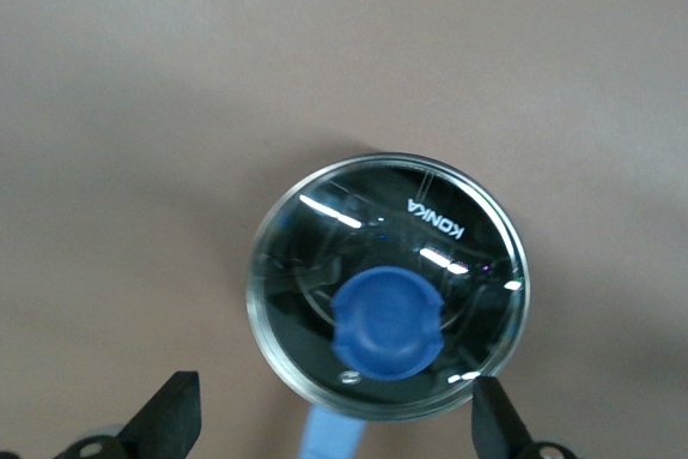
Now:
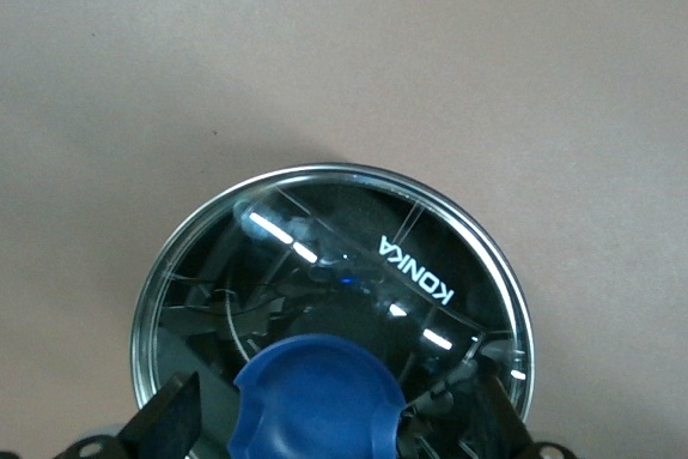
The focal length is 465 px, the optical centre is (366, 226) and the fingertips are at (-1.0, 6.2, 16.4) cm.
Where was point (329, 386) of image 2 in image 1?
[393, 299]
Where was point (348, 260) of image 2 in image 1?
[385, 221]
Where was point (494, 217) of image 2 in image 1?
[489, 171]
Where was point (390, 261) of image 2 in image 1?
[416, 215]
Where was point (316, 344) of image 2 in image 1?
[382, 273]
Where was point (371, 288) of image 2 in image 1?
[406, 236]
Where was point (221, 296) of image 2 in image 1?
[291, 264]
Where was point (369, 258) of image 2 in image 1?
[398, 217]
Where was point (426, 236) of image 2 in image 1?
[439, 194]
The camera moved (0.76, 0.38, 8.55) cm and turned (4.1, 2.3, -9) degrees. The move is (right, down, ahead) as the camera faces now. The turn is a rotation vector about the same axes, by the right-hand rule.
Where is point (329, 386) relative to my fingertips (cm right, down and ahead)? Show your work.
Same point in image 1: (393, 299)
Lens distortion: small
Corrected for the turn = (393, 299) rotated by (-4.1, -2.3, 9) degrees = (360, 335)
Disparity in y = 335 - 386 = -51 px
Pixels from centre = 335 - 226 = 109 px
Depth = (focal length * move down - pixels from centre * move ahead) / disparity = (465 * 0.38 - 109 * 8.55) / (-51) = (176.7 - 931.95) / (-51) = -755.25 / (-51) = 14.8 cm
Right of the camera = (x - centre x) * depth / focal length = (329 - 366) * 14.8 / 465 = -1.2 cm
Down from the camera = (y - centre y) * depth / focal length = (386 - 226) * 14.8 / 465 = 5.1 cm
From the fingertips = (right, down, depth) - fingertips = (-1.2, 5.1, 14.8) - (-1.0, 6.2, 16.4) = (-0.2, -1.1, -1.6) cm
Between the fingers? maybe
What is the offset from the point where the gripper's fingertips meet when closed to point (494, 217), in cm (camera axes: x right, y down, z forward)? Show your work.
Same point in image 1: (489, 171)
Lens distortion: small
Corrected for the turn = (489, 171) rotated by (-4.1, -2.3, 9) degrees = (473, 223)
Disparity in x = 473 - 494 = -21 px
Pixels from centre = 473 - 366 = 107 px
Depth = (focal length * move right - pixels from centre * move ahead) / disparity = (465 * 0.76 - 107 * 8.55) / (-21) = (353.4 - 914.85) / (-21) = -561.45 / (-21) = 26.7 cm
Right of the camera = (x - centre x) * depth / focal length = (494 - 366) * 26.7 / 465 = 7.3 cm
Down from the camera = (y - centre y) * depth / focal length = (217 - 226) * 26.7 / 465 = -0.5 cm
From the fingertips = (right, down, depth) - fingertips = (7.3, -0.5, 26.7) - (-1.0, 6.2, 16.4) = (8.3, -6.7, 10.3) cm
Between the fingers? no
